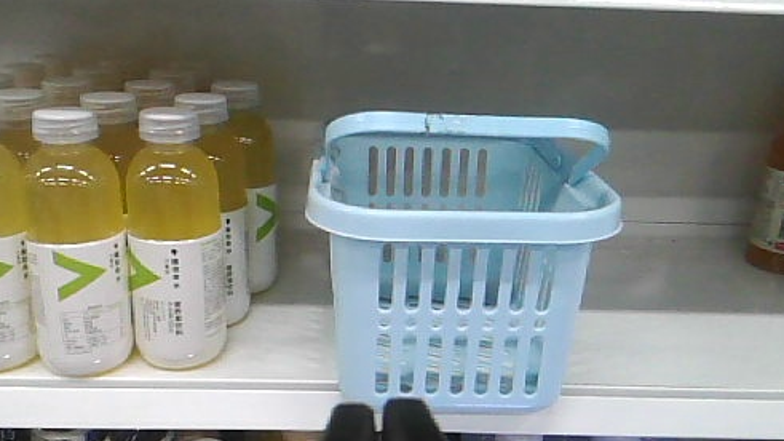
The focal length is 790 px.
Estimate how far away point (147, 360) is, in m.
0.574
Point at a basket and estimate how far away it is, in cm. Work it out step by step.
Location: (444, 323)
Endpoints: (458, 413), (465, 116)
Apparent size = √((465 − 458)² + (413 − 116)²) = 297 px
Actual size ≈ 19.8 cm
Depth = focal length × actual size / apparent size = 790 × 19.8 / 297 = 52.7 cm
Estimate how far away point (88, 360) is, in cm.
55.1
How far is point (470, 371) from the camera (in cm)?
51.6
